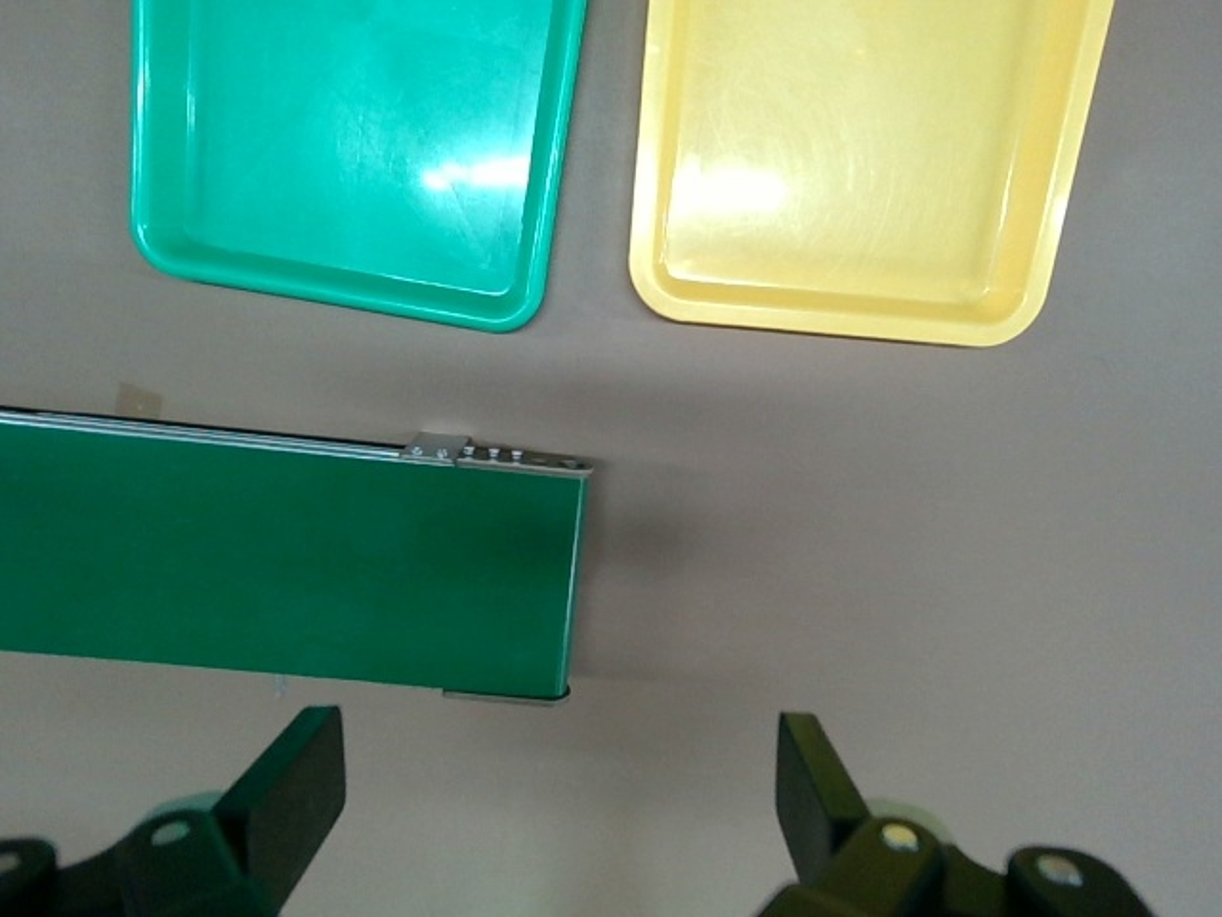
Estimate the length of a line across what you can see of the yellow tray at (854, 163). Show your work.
Physical size ≈ 26.3 cm
Opposite edges: (640, 142), (1073, 175)
Size in pixels = sqrt((1073 - 640)^2 + (175 - 142)^2) = 434 px
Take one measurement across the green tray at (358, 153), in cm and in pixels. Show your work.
Physical size ≈ 25.5 cm
Opposite edges: (132, 165), (560, 165)
Size in pixels = 560 - 132 = 428 px
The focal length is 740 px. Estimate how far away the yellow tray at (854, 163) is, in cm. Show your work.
Depth = focal length * physical size / size in pixels = 740 * 26.3 / 434 = 44.8 cm
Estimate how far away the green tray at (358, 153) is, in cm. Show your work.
Depth = focal length * physical size / size in pixels = 740 * 25.5 / 428 = 44.1 cm
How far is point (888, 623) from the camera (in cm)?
54.7
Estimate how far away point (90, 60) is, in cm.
44.3
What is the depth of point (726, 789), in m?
0.581
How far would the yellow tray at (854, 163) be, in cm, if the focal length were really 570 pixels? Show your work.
Depth = focal length * physical size / size in pixels = 570 * 26.3 / 434 = 34.5 cm
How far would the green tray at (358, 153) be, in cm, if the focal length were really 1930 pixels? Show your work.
Depth = focal length * physical size / size in pixels = 1930 * 25.5 / 428 = 115.0 cm
